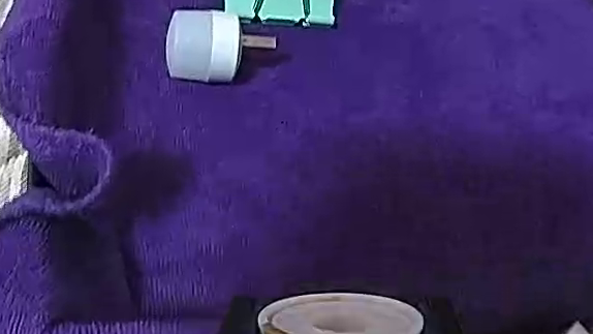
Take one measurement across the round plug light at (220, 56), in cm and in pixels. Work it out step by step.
Real span ≈ 2.3 cm
Opposite edges: (219, 82), (222, 11)
Span in pixels = √((222 - 219)² + (82 - 11)²) = 71 px
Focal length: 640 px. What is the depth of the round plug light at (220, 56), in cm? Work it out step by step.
Depth = focal length × real span / span in pixels = 640 × 2.3 / 71 = 20.7 cm
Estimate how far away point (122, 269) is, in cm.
16.2
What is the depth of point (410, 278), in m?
0.189
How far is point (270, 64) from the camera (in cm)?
22.1
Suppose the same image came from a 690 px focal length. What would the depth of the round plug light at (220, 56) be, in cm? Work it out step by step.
Depth = focal length × real span / span in pixels = 690 × 2.3 / 71 = 22.4 cm
